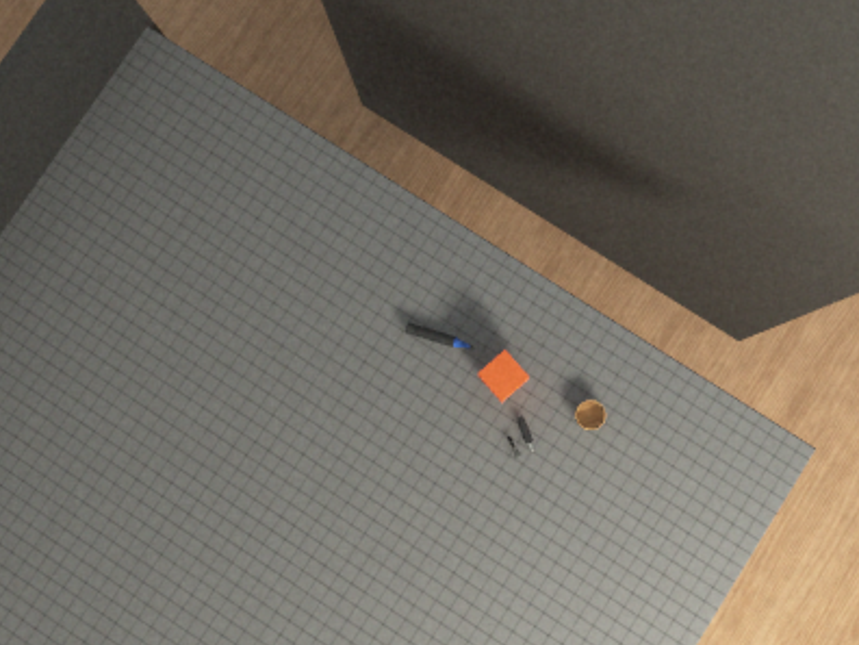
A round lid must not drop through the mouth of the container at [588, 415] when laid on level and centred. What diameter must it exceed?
36 mm

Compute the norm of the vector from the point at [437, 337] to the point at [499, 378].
103 mm

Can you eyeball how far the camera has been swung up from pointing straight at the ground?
10 deg

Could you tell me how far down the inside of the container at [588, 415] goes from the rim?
14 mm

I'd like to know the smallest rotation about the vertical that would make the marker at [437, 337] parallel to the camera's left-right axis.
18 deg

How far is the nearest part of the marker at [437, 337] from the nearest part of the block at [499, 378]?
30 mm

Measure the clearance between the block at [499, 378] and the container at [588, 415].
73 mm

